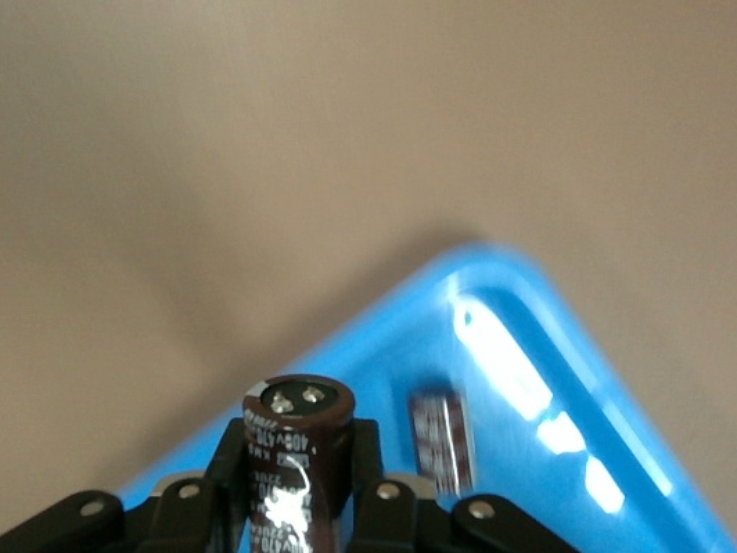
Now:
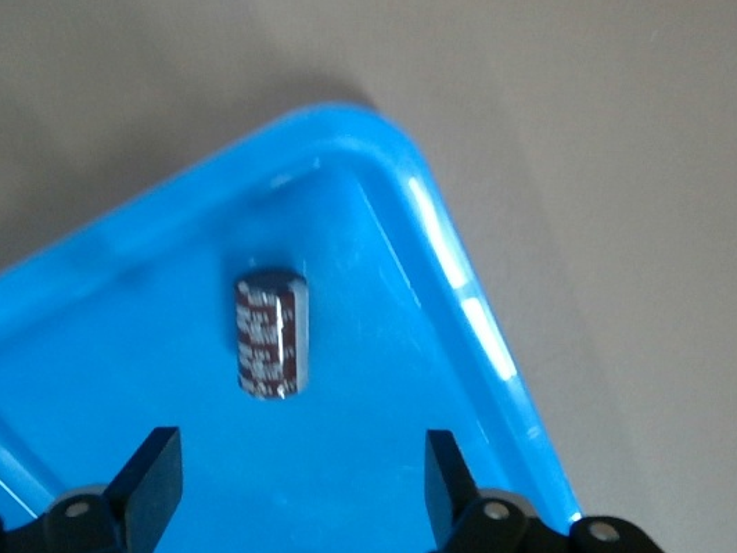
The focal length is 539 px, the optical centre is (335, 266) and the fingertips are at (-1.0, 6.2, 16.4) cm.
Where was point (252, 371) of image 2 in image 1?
[433, 472]
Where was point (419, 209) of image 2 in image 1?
[550, 324]
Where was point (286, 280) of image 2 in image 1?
[450, 391]
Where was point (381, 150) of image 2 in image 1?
[513, 275]
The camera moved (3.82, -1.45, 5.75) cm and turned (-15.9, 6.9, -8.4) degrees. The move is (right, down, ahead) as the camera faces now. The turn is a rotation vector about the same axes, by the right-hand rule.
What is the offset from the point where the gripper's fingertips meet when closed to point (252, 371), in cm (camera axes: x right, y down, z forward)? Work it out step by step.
Match in image 1: (433, 472)
Lens distortion: small
Corrected for the turn = (433, 472) rotated by (15.9, -6.9, 8.4) degrees = (345, 319)
Parallax in x = 345 − 252 = 93 px
Pixels from centre = 345 − 335 = 10 px
Depth = (focal length × move right − pixels from centre × move ahead) / parallax = (539 × 3.82 − 10 × 5.75) / 93 = (2058.98 − 57.5) / 93 = 2001.48 / 93 = 21.5 cm
Right of the camera = (x − centre x) × depth / focal length = (252 − 335) × 21.5 / 539 = -3.3 cm
Down from the camera = (y − centre y) × depth / focal length = (371 − 266) × 21.5 / 539 = 4.2 cm
Offset = (right, down, depth) − fingertips = (-3.3, 4.2, 21.5) − (-1.0, 6.2, 16.4) = (-2.3, -2.0, 5.1) cm
Between the fingers? no
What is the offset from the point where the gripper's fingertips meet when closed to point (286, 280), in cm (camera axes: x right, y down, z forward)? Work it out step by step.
Match in image 1: (450, 391)
Lens distortion: small
Corrected for the turn = (450, 391) rotated by (15.9, -6.9, 8.4) degrees = (373, 249)
Parallax in x = 373 − 286 = 87 px
Pixels from centre = 373 − 335 = 38 px
Depth = (focal length × move right − pixels from centre × move ahead) / parallax = (539 × 3.82 − 38 × 5.75) / 87 = (2058.98 − 218.5) / 87 = 1840.48 / 87 = 21.2 cm
Right of the camera = (x − centre x) × depth / focal length = (286 − 335) × 21.2 / 539 = -1.9 cm
Down from the camera = (y − centre y) × depth / focal length = (280 − 266) × 21.2 / 539 = 0.6 cm
Offset = (right, down, depth) − fingertips = (-1.9, 0.6, 21.2) − (-1.0, 6.2, 16.4) = (-0.9, -5.6, 4.8) cm
Between the fingers? no
